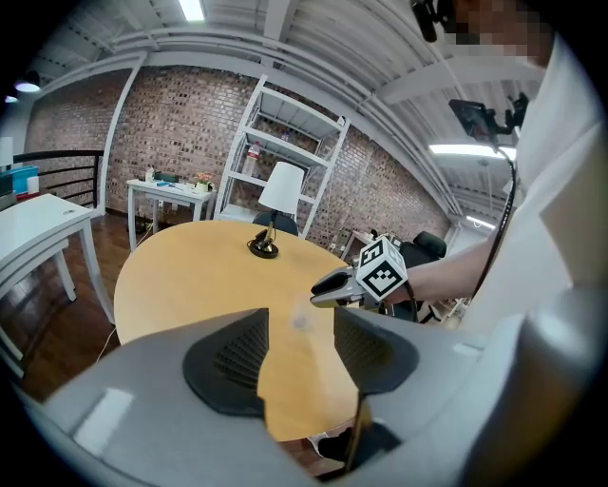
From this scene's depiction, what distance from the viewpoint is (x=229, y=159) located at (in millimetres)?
1114

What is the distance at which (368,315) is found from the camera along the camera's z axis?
3.78 inches

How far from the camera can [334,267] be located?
773 mm

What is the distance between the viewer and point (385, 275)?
0.212 meters

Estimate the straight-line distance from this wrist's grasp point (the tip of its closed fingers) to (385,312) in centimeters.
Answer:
24.6

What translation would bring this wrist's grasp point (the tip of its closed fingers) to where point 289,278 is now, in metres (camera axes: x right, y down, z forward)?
(-0.066, 0.085, 0.420)

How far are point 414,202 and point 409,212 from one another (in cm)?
30.4

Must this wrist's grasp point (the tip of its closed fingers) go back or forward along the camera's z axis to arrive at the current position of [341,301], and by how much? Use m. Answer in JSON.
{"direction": "forward", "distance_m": 0.152}

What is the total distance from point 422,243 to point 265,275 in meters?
1.543

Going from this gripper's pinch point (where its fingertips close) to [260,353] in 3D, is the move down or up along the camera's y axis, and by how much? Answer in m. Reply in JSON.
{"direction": "down", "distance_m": 0.042}

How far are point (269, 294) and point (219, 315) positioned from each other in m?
0.159

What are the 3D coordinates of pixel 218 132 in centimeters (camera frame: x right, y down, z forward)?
(-115.0, -146.6, 147.9)

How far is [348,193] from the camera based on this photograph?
245.0cm

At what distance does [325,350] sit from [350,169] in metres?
2.600

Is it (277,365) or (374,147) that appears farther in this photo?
(374,147)

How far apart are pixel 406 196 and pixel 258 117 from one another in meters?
3.398

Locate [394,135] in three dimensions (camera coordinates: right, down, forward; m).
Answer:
(1.590, -1.879, 1.943)

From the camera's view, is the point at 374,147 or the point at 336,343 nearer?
the point at 336,343

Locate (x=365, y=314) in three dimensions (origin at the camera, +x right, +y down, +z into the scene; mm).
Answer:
(46, 55, 97)

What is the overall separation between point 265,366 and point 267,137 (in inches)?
61.10

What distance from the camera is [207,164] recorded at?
1602 mm

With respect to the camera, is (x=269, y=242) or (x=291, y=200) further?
(x=269, y=242)

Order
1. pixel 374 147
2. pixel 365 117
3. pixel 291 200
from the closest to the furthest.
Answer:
pixel 291 200
pixel 365 117
pixel 374 147

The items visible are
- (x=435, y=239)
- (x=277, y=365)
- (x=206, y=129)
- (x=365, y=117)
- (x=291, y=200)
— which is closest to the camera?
(x=277, y=365)

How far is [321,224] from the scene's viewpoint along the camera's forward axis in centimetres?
253.4

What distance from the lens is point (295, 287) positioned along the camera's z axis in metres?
0.491

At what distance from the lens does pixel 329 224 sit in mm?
2595
